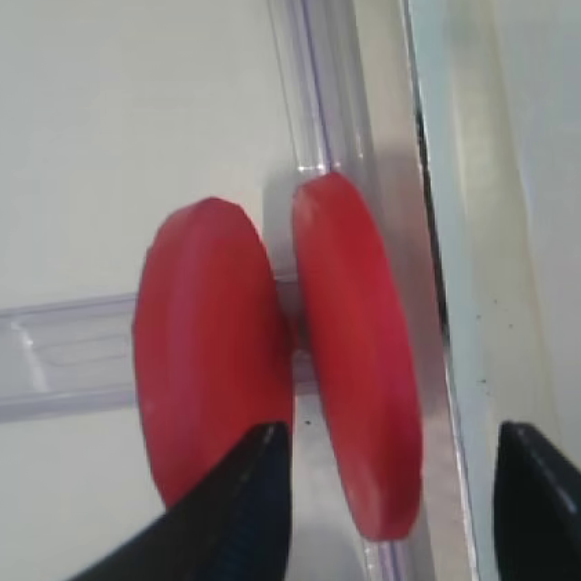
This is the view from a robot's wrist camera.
<question>Are my finger tips less than 3 cm off from the red tomato slice at (363,362)?
A) Yes B) No</question>
<answer>A) Yes</answer>
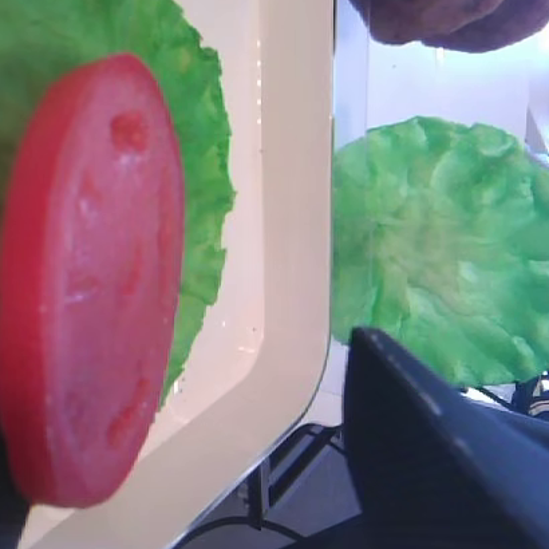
<question>Are my finger tips less than 10 cm off from the lettuce at (467,255)?
A) Yes B) No</question>
<answer>B) No</answer>
